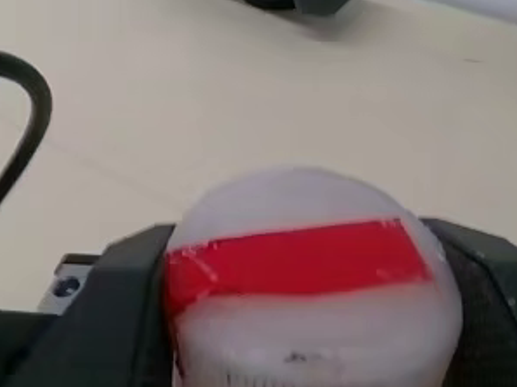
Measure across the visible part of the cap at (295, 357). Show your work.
Actual size ~ 3.0 cm
Edge pixels: (179, 357), (450, 357)
Apparent size = 450 - 179 = 271 px
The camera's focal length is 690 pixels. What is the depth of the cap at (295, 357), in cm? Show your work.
Distance = focal length * actual size / apparent size = 690 * 3.0 / 271 = 7.6 cm
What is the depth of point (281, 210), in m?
0.09
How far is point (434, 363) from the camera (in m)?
0.07
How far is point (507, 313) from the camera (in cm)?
7.1
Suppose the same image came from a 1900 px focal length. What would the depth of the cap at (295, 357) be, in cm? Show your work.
Distance = focal length * actual size / apparent size = 1900 * 3.0 / 271 = 21.0 cm
